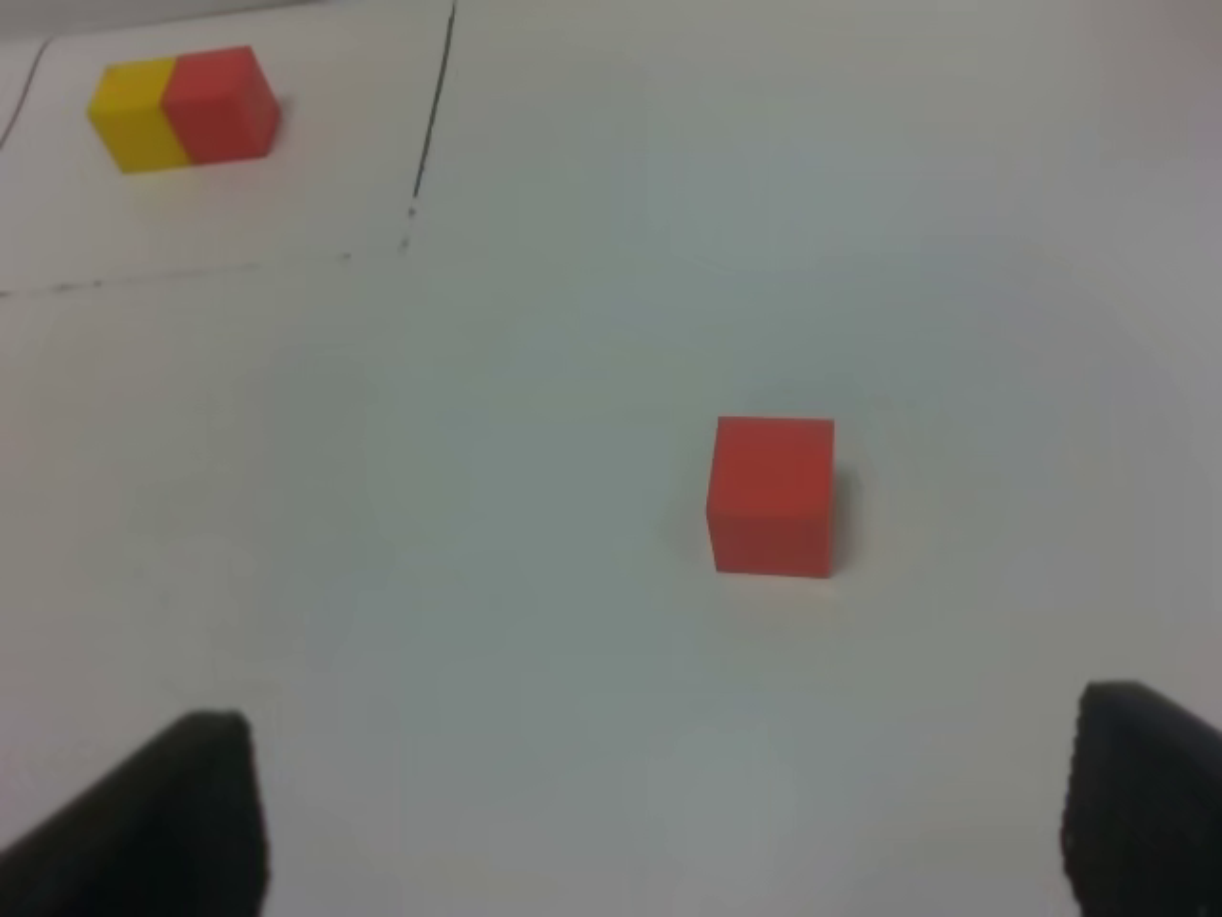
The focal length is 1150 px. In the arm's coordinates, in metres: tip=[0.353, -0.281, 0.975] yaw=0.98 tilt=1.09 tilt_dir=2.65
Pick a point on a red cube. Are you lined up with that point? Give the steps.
Red cube: at (774, 493)
Going straight down, the gripper lands: below the image
Error right in the image ~ 0.014 m
Error up in the image ~ 0.176 m
Image right, in the arm's axes = (cos(yaw), sin(yaw)) = (cos(0.98), sin(0.98)) = (0.557, 0.830)
Image up, in the arm's axes = (-sin(yaw), cos(yaw)) = (-0.830, 0.557)
Move = error right * image right + error up * image up = 0.014 * (0.557, 0.830) + 0.176 * (-0.830, 0.557) = (-0.138, 0.110) m
Target = tip + move = (0.353, -0.281) + (-0.138, 0.110) = (0.215, -0.171) m
Length of the move = sqrt((-0.138)**2 + 0.110**2) = 0.176 m
Lined up (within 0.02 m)? 0.176 >= 0.02, so no
